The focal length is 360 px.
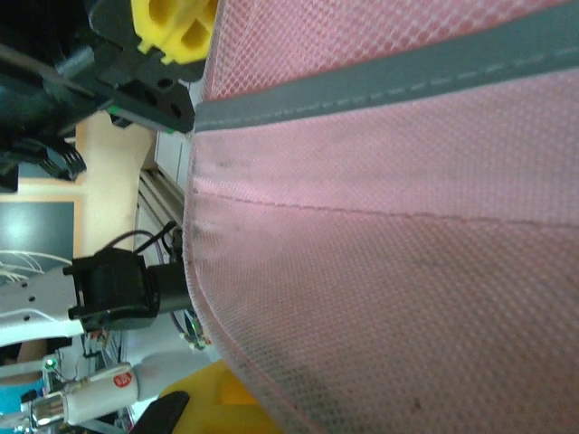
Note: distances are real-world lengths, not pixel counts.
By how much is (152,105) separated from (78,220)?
0.61 metres

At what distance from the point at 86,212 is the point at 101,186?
2.19 inches

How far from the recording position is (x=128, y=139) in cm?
64.8

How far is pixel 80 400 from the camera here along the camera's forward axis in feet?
2.16

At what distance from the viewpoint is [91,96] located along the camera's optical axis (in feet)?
0.44

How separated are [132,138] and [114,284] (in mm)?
358

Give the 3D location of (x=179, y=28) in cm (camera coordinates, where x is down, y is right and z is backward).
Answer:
(-6.6, -3.7, -12.1)

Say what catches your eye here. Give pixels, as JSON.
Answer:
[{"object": "grey reflective strip", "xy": [389, 76]}]

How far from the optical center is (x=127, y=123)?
15.3 centimetres

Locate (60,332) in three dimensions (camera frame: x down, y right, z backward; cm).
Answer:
(11.3, -23.2, -35.8)

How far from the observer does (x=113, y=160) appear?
0.65 meters

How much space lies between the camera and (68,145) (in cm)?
16.3

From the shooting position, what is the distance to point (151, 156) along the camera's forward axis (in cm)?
67.0

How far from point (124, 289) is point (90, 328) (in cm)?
5.0

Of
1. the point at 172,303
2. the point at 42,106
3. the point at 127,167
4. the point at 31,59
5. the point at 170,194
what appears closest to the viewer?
the point at 31,59

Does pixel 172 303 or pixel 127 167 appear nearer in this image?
pixel 172 303

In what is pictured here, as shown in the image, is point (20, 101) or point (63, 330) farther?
point (63, 330)

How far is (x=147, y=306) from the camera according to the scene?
40.8cm
